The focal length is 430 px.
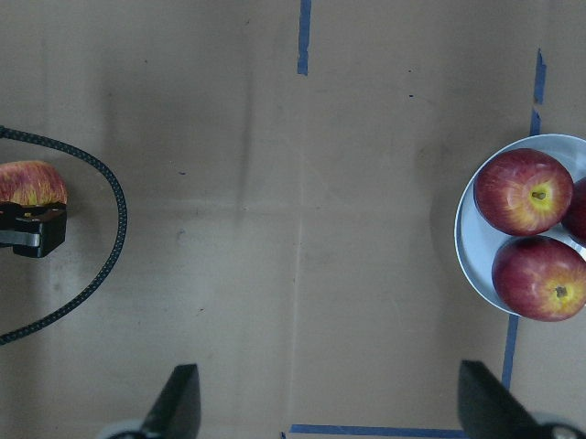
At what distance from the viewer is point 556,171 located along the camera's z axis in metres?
0.36

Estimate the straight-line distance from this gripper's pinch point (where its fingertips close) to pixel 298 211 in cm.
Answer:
28.0

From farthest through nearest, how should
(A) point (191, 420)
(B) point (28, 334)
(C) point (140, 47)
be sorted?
1. (B) point (28, 334)
2. (C) point (140, 47)
3. (A) point (191, 420)

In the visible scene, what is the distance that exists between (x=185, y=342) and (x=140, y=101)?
0.25 metres

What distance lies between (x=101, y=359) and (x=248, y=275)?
18.0cm

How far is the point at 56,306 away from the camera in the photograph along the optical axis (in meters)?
0.44

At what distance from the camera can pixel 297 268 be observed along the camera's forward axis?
0.44 meters

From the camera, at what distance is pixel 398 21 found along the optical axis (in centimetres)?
41.1

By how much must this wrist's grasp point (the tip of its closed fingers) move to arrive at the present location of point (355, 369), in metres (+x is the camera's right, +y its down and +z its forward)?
(0.053, 0.101, 0.293)

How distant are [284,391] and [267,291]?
0.11m

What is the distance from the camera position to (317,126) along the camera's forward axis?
422 millimetres

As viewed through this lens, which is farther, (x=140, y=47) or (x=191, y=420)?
(x=140, y=47)

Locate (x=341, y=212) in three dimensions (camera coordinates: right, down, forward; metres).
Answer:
(0.048, -0.008, 0.433)

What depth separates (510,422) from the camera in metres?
0.11

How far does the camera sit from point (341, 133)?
42.3 cm

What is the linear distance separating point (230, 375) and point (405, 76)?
35.5 cm

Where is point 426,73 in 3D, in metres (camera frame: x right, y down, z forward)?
(0.130, -0.145, 0.417)

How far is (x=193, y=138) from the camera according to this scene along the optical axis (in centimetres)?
42.1

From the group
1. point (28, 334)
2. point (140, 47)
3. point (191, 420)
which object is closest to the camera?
point (191, 420)

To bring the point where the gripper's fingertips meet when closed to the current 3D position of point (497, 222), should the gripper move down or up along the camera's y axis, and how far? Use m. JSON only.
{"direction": "up", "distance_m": 0.056}

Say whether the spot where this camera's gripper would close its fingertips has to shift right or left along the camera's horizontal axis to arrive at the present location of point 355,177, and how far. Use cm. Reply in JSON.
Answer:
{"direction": "right", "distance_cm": 5.0}

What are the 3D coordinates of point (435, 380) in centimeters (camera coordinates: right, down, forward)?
(15.2, 17.2, 45.6)

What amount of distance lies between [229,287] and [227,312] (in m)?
0.03

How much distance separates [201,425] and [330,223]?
25.9cm

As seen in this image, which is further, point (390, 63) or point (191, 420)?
point (390, 63)

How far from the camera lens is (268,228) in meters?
0.43

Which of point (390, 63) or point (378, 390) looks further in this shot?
point (378, 390)
